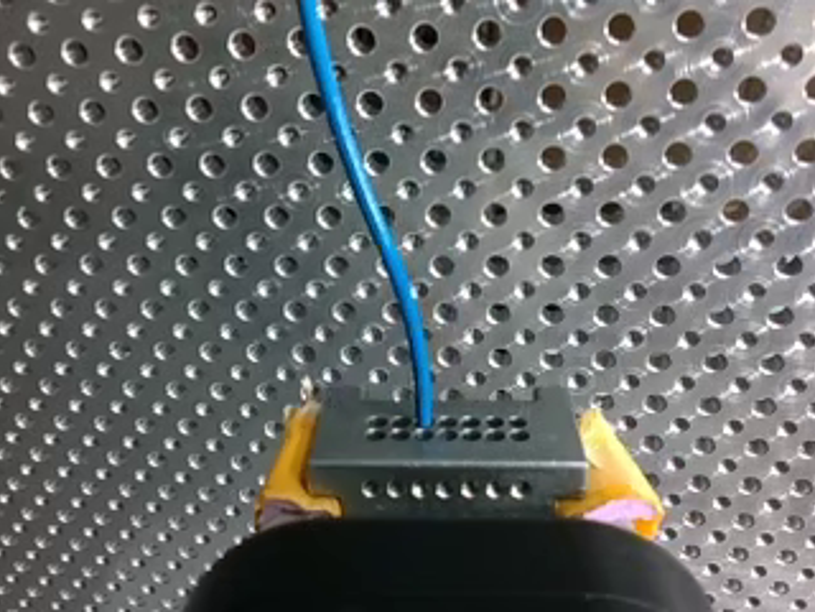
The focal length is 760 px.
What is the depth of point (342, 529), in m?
0.083
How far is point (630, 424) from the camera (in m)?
0.312
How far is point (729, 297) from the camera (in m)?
0.274
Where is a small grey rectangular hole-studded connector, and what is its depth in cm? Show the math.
Position in the image: (495, 462)
Endpoints: (311, 452), (581, 452)
Size in pixels = 581 - 311 = 270 px
Physical size ≈ 4.0 cm
Distance = focal length × physical size / size in pixels = 760 × 4.0 / 270 = 11.3 cm
